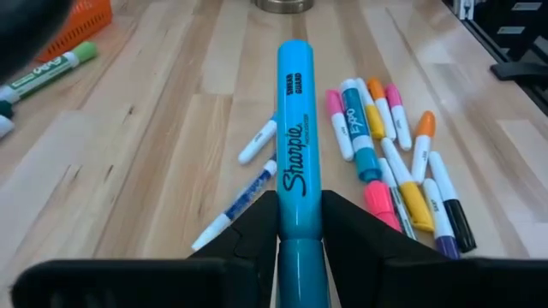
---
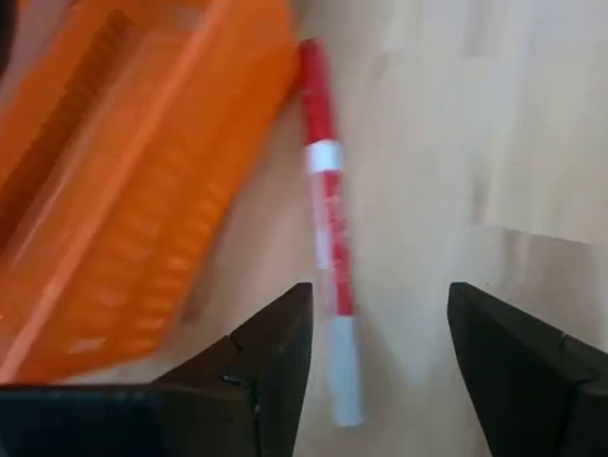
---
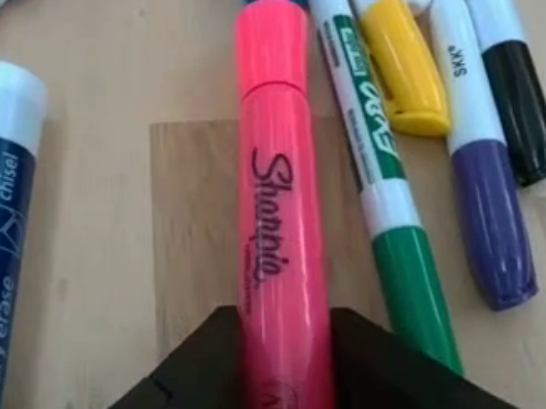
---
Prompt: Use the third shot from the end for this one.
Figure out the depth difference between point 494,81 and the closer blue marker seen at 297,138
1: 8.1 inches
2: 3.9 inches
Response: 1

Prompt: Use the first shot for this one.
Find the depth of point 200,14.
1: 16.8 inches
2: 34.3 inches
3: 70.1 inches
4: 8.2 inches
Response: 1

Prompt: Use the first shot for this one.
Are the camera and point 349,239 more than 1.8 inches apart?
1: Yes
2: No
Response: 1

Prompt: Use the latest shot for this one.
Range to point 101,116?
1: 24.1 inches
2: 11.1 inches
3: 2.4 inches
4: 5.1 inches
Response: 4

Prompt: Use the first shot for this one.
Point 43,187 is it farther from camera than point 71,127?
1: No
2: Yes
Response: 1

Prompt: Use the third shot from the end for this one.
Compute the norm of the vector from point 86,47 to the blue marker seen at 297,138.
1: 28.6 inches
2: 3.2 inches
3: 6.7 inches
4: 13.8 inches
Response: 4

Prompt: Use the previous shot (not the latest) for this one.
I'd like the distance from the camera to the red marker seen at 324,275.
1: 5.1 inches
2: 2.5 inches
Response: 1

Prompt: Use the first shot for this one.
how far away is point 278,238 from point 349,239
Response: 1.1 inches

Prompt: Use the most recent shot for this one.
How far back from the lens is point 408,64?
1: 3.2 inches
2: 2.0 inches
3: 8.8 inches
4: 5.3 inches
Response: 4

